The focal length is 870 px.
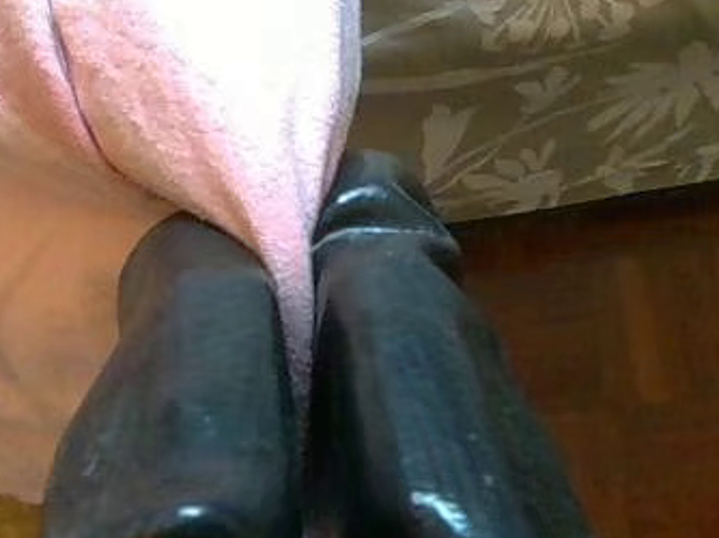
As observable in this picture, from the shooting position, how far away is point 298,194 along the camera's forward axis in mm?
78

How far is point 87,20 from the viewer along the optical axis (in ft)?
0.259

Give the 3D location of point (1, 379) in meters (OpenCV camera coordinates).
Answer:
(-0.057, 0.018, 0.131)

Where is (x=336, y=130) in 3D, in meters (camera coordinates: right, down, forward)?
(-0.003, -0.013, 0.083)

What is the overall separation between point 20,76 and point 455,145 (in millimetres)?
409

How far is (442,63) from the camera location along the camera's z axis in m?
0.397

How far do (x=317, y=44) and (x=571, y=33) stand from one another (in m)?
0.341

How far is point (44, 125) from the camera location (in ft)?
0.275

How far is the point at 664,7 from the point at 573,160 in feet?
0.458

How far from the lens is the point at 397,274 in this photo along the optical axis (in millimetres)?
73

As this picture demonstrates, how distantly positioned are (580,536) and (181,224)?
0.043 meters

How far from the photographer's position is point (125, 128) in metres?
0.078

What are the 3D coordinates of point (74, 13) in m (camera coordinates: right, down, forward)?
(-0.027, -0.024, 0.079)

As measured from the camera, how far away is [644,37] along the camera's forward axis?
1.360 feet

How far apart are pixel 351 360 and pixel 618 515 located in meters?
0.755

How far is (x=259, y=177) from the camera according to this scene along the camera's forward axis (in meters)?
0.076

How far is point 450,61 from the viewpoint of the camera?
0.396 m
